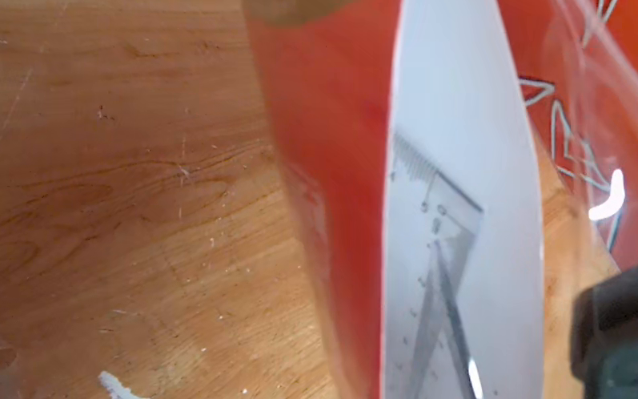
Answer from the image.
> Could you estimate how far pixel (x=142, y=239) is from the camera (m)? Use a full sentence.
In this image, the depth of pixel (x=142, y=239) is roughly 0.286 m.
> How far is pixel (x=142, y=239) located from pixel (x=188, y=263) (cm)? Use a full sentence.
The distance from pixel (x=142, y=239) to pixel (x=188, y=263) is 2.2 cm.
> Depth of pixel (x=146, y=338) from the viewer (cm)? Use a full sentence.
From where the picture was taken, pixel (x=146, y=338) is about 26.8 cm away.
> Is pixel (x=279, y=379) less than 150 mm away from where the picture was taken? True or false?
False.
